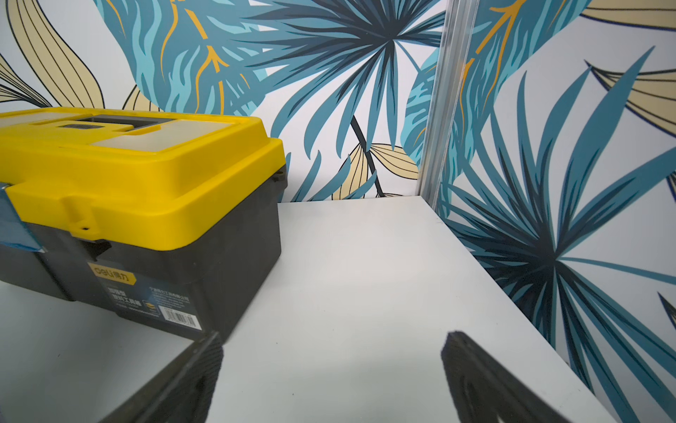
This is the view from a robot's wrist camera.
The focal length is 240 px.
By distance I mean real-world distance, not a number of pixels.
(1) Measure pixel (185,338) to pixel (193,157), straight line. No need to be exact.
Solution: Approximately 18 cm
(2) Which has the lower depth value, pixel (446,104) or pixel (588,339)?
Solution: Pixel (588,339)
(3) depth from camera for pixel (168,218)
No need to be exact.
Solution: Approximately 15 cm
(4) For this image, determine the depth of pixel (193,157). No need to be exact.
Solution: Approximately 17 cm
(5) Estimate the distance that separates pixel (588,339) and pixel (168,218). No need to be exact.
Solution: Approximately 40 cm
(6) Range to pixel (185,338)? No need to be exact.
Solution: Approximately 24 cm
